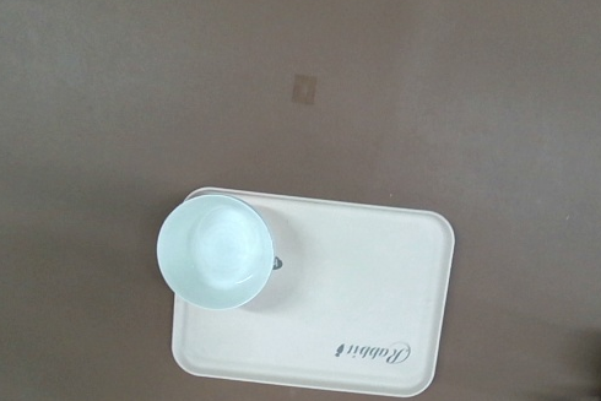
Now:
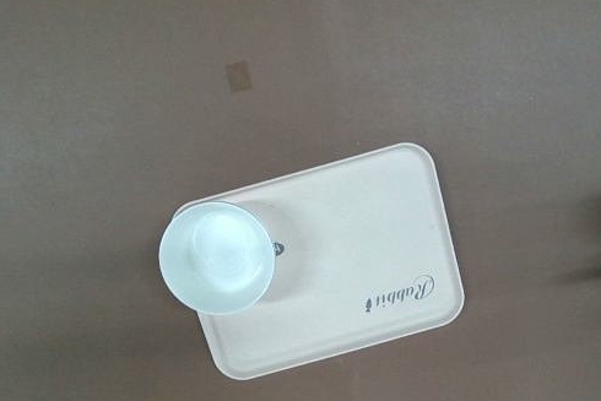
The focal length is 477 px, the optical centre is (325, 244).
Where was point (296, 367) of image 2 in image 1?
[247, 381]
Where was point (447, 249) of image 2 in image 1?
[434, 326]
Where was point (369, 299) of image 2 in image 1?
[343, 345]
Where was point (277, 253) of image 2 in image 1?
[274, 267]
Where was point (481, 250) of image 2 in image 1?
[465, 340]
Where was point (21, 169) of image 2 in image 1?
[63, 92]
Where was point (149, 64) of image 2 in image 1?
[225, 43]
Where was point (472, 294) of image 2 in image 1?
[441, 378]
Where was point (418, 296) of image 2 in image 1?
[390, 360]
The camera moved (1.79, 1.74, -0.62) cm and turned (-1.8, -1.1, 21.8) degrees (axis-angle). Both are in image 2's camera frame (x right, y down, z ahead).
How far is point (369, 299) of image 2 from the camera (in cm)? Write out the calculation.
Same point in image 1: (343, 345)
Lens distortion: small
Corrected for the turn = (343, 345) rotated by (1.8, 1.1, -21.8) degrees = (385, 314)
Disparity in x = 385 - 369 = 16 px
Pixels from centre = 385 - 325 = 60 px
Depth = (focal length · move right - pixels from centre · move ahead) / disparity = (477 · 1.79 - 60 · (-0.62)) / 16 = (853.83 - (-37.2)) / 16 = 891.03 / 16 = 55.7 cm
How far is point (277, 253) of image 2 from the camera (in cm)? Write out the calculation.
Same point in image 1: (274, 267)
Lens distortion: small
Corrected for the turn = (274, 267) rotated by (1.8, 1.1, -21.8) degrees = (292, 268)
Disparity in x = 292 - 277 = 15 px
Pixels from centre = 292 - 325 = -33 px
Depth = (focal length · move right - pixels from centre · move ahead) / disparity = (477 · 1.79 - (-33) · (-0.62)) / 15 = (853.83 - 20.46) / 15 = 833.37 / 15 = 55.6 cm
